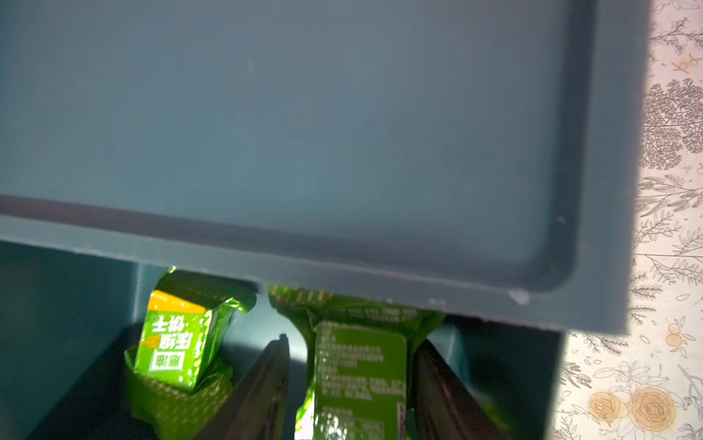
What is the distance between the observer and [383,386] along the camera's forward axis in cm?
7.8

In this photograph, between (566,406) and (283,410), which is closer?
(283,410)

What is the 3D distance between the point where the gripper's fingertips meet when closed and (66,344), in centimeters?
12.4

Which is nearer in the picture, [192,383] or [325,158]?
[325,158]

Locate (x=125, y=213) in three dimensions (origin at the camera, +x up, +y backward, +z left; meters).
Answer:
(0.000, -0.062, 0.055)

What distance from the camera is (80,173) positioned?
0.065m

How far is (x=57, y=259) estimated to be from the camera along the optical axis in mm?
102

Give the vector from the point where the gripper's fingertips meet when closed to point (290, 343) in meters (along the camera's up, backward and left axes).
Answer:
(-0.012, -0.036, 0.030)

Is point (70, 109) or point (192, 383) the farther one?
point (192, 383)

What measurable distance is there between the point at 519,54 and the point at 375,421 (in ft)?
0.324

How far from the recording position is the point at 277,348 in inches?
3.41

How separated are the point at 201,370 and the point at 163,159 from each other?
10.3 centimetres

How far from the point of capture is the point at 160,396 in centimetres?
11.8

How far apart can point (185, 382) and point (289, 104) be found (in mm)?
131

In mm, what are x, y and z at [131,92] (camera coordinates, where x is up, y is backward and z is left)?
(29, -64, 55)

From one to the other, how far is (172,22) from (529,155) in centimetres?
9.1

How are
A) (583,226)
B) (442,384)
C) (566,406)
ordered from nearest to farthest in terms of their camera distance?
(583,226), (442,384), (566,406)

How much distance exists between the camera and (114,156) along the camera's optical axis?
6.4 cm

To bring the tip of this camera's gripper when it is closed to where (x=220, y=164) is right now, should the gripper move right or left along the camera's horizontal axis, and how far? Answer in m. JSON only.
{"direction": "left", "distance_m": 0.031}

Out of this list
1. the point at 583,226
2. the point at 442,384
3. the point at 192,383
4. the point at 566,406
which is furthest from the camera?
the point at 566,406

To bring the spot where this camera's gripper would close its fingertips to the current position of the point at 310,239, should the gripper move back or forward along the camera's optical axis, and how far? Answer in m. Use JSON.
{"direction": "back", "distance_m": 0.039}

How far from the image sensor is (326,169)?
0.185 ft

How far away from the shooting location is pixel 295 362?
0.130 metres

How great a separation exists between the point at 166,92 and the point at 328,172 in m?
0.046

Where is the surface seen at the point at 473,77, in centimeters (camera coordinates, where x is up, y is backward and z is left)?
(2.8, -5.3, -2.7)

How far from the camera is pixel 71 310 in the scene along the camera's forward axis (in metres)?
0.109
